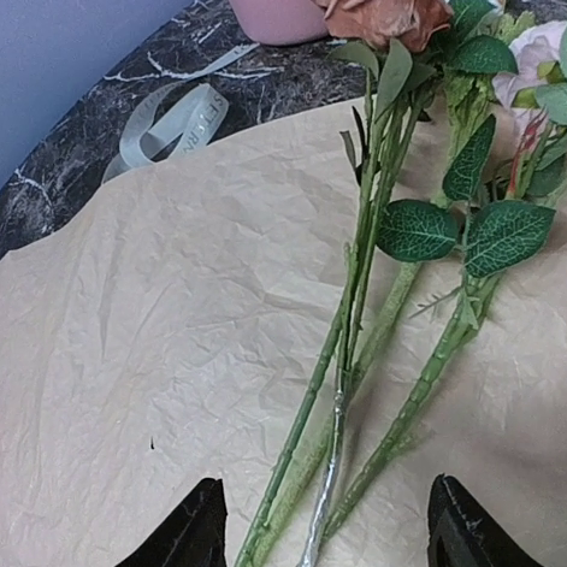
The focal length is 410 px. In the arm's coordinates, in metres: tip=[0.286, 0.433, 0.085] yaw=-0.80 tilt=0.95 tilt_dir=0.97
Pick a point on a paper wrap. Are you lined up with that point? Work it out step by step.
Paper wrap: pixel (164, 322)
Going straight down, the gripper lands at: (374, 493)
Error right in the image ≈ -0.113 m
Error up in the image ≈ 0.087 m
Image right, in the arm's axes = (cos(yaw), sin(yaw)) = (cos(-0.80), sin(-0.80)) = (0.697, -0.717)
Image up, in the arm's axes = (-sin(yaw), cos(yaw)) = (0.717, 0.697)
Move = error right * image right + error up * image up = -0.113 * (0.697, -0.717) + 0.087 * (0.717, 0.697) = (-0.016, 0.142) m
New position = tip + move = (0.286, 0.433) + (-0.016, 0.142) = (0.270, 0.575) m
Distance to move = sqrt((-0.016)^2 + 0.142^2) = 0.143 m
Lined up (within 0.02 m)? 0.143 >= 0.02, so no
